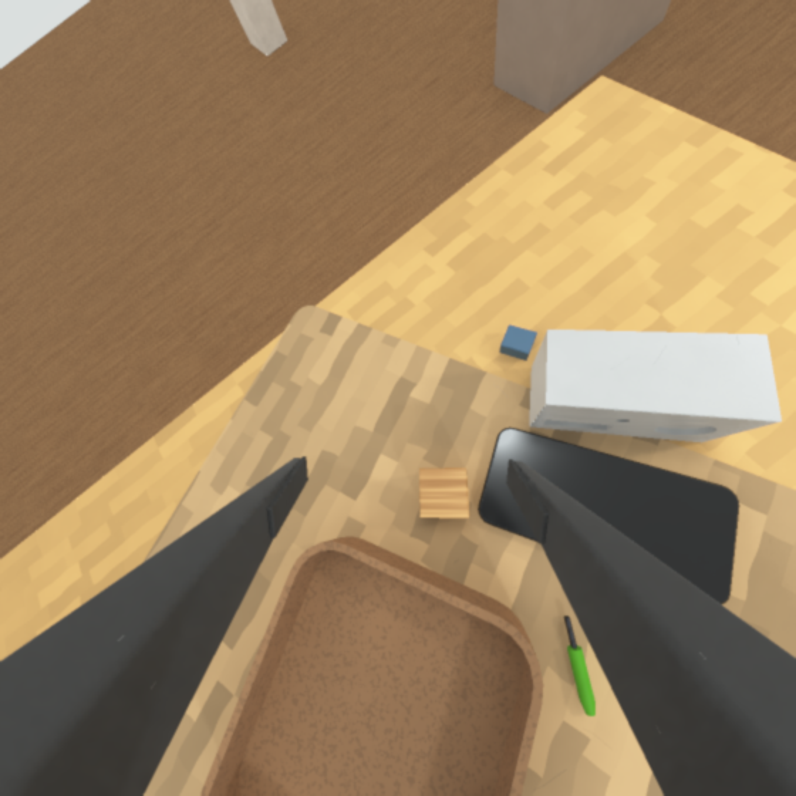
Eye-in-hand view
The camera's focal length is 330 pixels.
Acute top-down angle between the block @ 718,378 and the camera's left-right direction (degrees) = 8
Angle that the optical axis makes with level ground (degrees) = 69
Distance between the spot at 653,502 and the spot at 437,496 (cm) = 14.7
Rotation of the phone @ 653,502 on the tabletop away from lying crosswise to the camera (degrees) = 19
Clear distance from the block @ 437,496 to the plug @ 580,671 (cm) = 8.5
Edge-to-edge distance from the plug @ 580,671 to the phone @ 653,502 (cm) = 3.8
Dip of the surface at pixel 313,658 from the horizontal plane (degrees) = 0
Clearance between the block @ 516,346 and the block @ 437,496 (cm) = 10.6
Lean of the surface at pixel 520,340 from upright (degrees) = 90
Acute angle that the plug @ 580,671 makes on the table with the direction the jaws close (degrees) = 82
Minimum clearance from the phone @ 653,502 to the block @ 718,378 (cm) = 0.6
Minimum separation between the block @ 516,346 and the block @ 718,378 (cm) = 0.7
